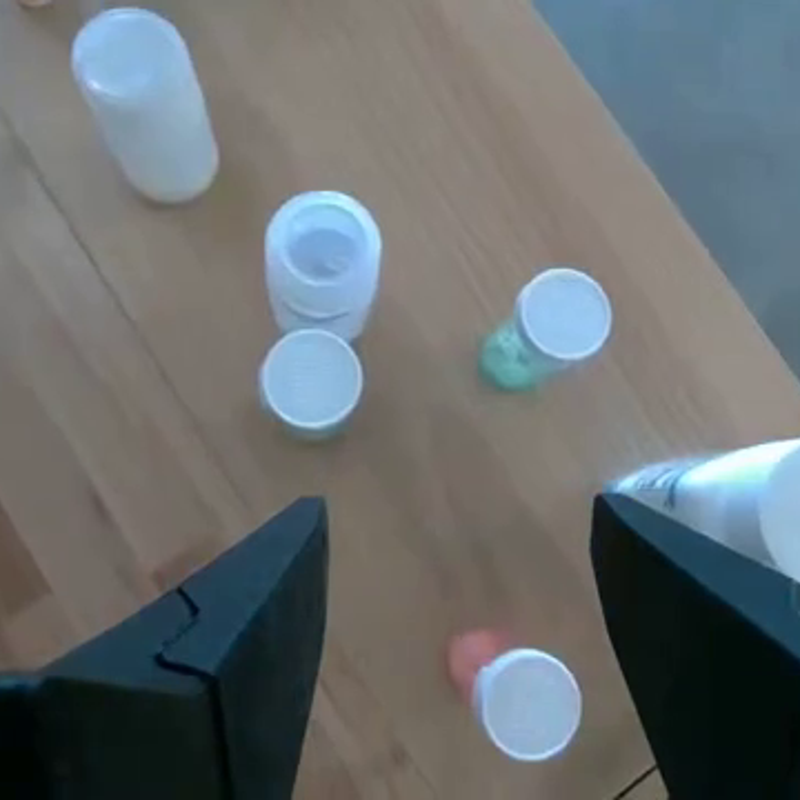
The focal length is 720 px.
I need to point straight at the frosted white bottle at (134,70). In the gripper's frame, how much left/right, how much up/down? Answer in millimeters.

In the gripper's own frame, pointing the fingers straight at the frosted white bottle at (134,70) calls for a shift of 85 millimetres to the left and 72 millimetres up.

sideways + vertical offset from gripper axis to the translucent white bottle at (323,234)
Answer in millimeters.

To line the gripper up with the translucent white bottle at (323,234) in its own frame, it should move 33 millimetres to the left and 29 millimetres up.

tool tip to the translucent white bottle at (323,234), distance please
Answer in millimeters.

The fingertips are 114 millimetres from the translucent white bottle at (323,234).

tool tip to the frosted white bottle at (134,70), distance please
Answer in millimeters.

The fingertips are 163 millimetres from the frosted white bottle at (134,70).

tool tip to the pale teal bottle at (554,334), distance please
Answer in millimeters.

The fingertips are 101 millimetres from the pale teal bottle at (554,334).

